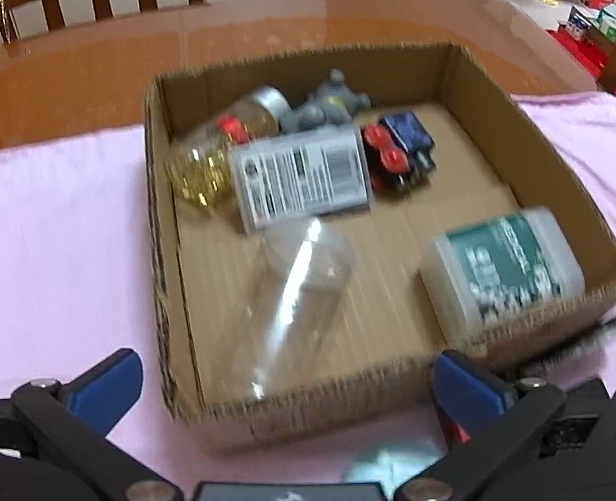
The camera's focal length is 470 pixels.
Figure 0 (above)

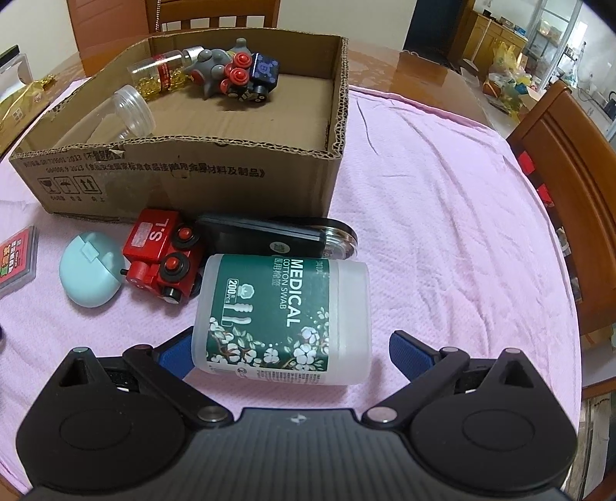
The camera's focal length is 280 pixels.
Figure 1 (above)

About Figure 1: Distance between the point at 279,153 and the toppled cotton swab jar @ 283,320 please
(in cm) Roughly 7.6 centimeters
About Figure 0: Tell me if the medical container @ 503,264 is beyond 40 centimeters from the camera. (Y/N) N
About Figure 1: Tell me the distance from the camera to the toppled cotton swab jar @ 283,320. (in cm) Roughly 12.6 centimeters
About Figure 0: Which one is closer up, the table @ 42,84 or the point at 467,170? The point at 467,170
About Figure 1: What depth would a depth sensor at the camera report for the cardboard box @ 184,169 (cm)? Roughly 13.9 centimeters
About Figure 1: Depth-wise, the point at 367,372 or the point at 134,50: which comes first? The point at 367,372
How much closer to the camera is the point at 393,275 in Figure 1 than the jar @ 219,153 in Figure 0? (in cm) 10.1 centimeters
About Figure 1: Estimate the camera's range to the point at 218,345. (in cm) Roughly 12.1 centimeters
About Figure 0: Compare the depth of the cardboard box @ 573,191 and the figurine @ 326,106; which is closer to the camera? The cardboard box
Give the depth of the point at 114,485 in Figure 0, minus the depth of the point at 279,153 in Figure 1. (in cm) -6.4 centimeters
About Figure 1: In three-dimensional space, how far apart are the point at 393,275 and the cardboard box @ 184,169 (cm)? Roughly 14.6 centimeters
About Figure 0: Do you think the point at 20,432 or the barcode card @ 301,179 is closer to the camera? The point at 20,432
